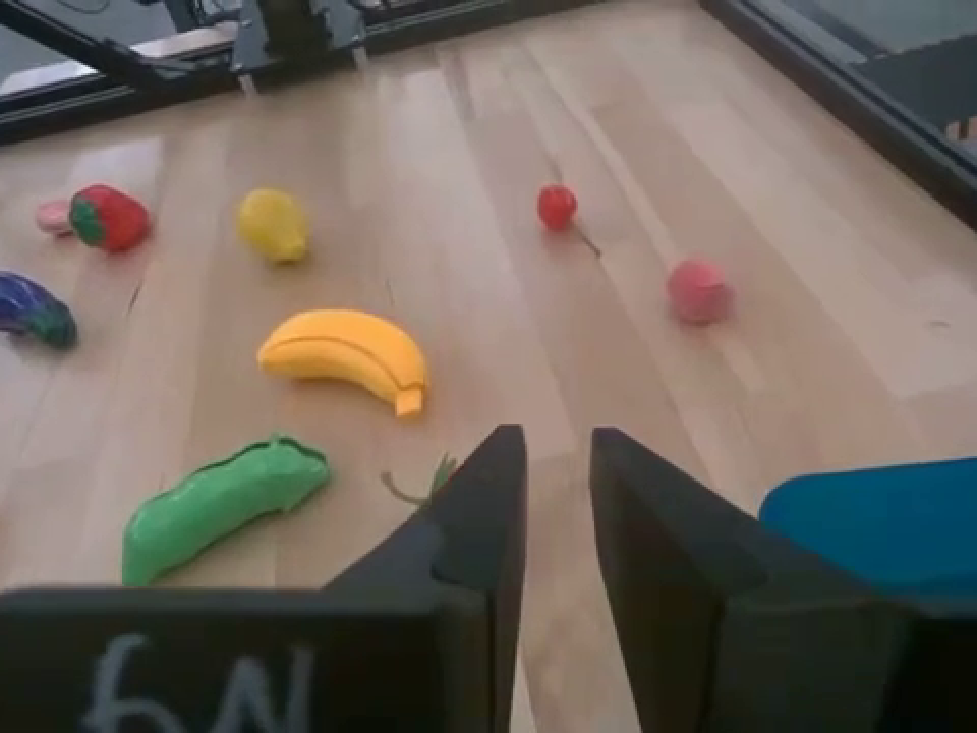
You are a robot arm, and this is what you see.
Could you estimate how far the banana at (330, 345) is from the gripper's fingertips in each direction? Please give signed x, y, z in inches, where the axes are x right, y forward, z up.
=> (-3.6, 8.6, 1.1)
